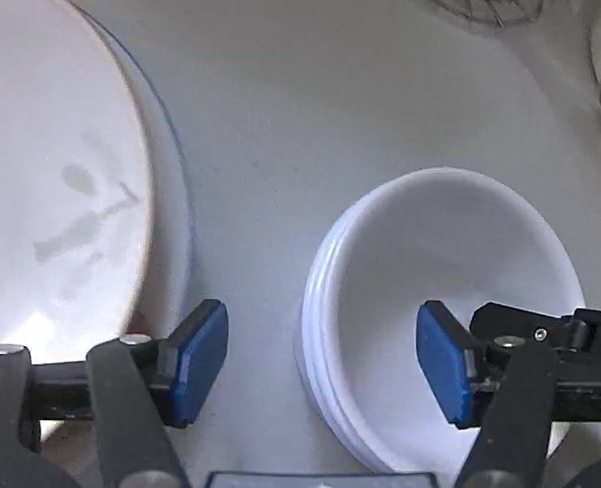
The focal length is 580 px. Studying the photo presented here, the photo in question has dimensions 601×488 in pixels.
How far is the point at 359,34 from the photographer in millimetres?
294

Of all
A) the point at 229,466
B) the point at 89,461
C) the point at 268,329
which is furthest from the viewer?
the point at 268,329

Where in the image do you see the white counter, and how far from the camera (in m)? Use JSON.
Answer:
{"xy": [325, 79], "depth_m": 0.277}

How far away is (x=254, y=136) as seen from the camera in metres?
0.255

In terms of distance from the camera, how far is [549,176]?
0.318 metres

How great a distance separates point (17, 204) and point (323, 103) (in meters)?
0.149

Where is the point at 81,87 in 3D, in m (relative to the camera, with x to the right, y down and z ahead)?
(-0.074, -0.051, 0.183)

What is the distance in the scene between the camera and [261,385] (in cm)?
22.7

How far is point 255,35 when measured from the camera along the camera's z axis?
269mm

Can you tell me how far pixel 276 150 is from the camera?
25.7cm

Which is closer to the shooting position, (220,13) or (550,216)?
(220,13)

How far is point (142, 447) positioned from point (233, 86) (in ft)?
0.687

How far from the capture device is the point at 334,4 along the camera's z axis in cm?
29.3

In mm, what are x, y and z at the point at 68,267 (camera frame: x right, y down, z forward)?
(-74, 9, 179)

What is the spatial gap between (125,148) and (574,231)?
0.832 ft

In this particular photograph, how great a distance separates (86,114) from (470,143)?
7.92 inches

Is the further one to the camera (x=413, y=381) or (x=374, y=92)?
(x=374, y=92)

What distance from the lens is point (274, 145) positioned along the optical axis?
257 mm
